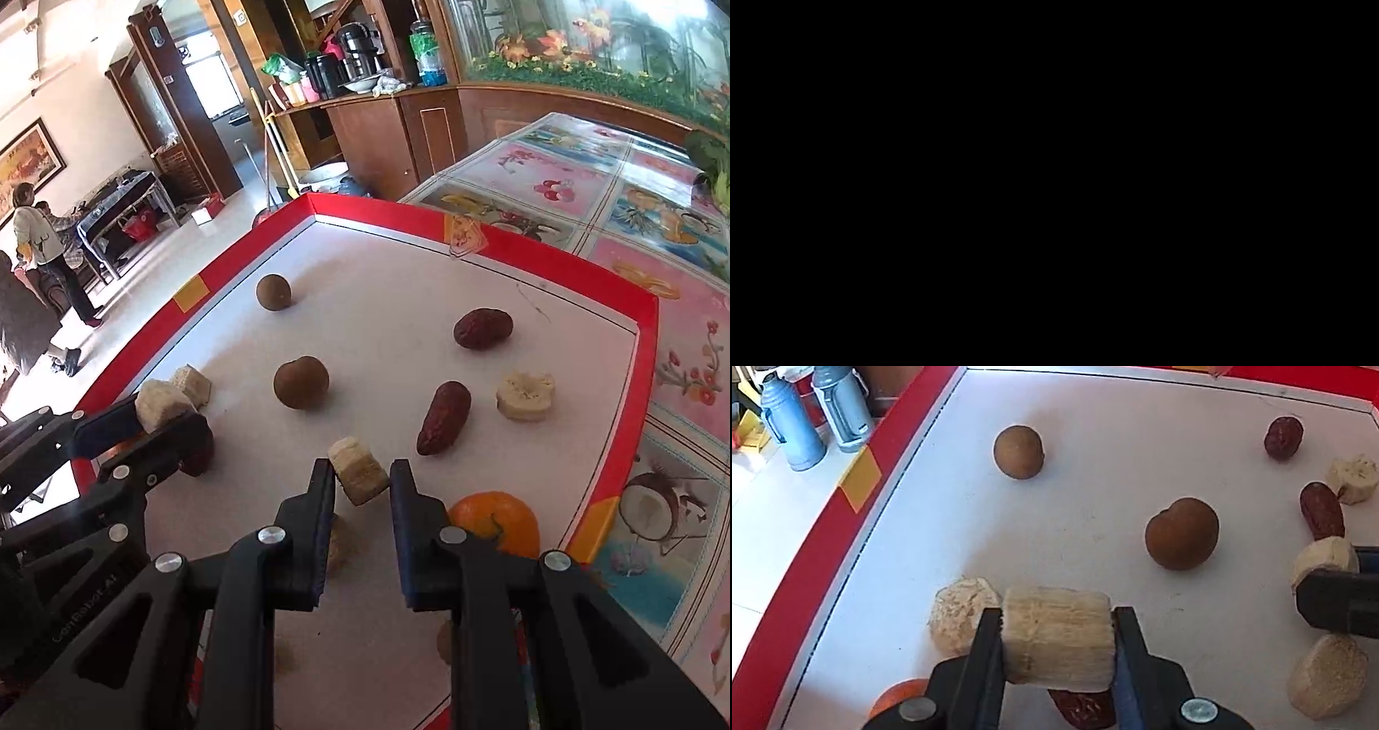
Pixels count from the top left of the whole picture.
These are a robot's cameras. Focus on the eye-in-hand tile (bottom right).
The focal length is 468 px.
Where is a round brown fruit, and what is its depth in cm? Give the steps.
Pixel: (1180, 533)
Endpoints: (1165, 509), (1203, 562)
Span in the image = √((1203 - 1165)² + (562 - 509)²) = 65 px
True span ≈ 2.2 cm
Distance from the camera = focal length · true span / span in the image = 468 · 2.2 / 65 = 15.8 cm
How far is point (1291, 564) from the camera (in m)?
0.158
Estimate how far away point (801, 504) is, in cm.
135.9
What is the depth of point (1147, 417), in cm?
22.3
